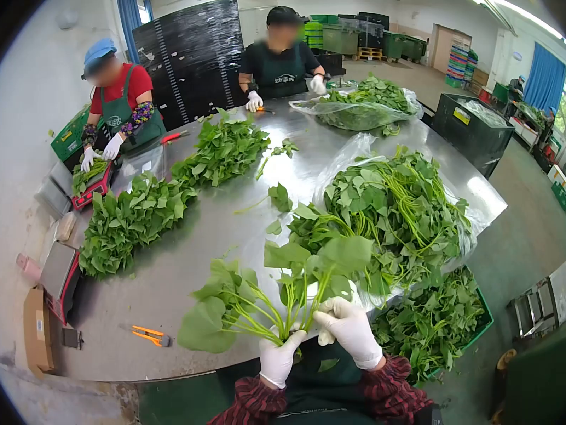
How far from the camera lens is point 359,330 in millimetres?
275

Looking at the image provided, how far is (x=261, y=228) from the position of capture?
671mm

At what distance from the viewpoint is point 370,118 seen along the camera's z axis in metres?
0.87

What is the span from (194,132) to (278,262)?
1037mm

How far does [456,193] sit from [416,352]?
630 mm

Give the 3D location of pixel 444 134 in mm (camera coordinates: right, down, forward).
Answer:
(959, -487, 982)

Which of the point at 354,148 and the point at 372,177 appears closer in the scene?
the point at 372,177

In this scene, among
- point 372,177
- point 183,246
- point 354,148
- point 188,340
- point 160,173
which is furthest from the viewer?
point 160,173

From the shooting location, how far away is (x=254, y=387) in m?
0.28

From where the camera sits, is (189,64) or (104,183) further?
(189,64)

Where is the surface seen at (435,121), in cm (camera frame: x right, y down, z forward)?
(95.1, -59.3, 103.0)

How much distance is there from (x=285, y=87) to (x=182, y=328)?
4.583 ft

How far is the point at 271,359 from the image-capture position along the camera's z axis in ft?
0.96

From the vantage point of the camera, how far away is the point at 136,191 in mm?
621

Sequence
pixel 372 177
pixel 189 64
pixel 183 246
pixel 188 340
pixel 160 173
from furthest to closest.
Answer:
pixel 189 64
pixel 160 173
pixel 183 246
pixel 372 177
pixel 188 340

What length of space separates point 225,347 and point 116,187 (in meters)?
1.14

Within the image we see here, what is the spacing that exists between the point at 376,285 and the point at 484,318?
0.70 meters

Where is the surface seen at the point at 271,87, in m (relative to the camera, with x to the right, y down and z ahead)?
(-0.081, -0.797, 1.222)

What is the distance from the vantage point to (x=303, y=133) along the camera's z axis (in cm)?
113.8

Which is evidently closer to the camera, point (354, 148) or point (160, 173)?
point (354, 148)

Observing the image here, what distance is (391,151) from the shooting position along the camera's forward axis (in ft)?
3.10

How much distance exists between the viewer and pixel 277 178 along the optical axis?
408.8 centimetres

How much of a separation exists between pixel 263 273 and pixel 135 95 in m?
1.20
